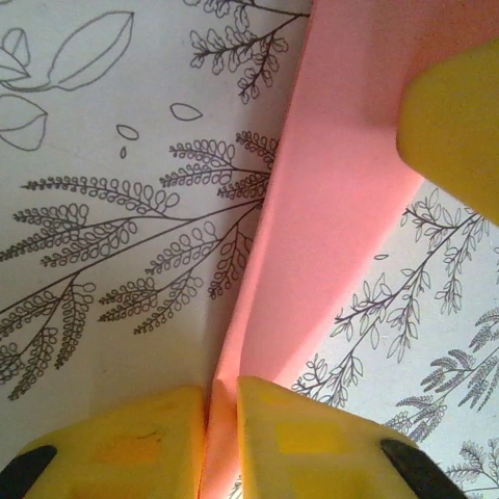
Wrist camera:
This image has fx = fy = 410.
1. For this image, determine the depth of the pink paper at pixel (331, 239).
10.4 cm.
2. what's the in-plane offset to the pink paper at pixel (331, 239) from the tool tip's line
2.9 cm to the right; 2.9 cm up.
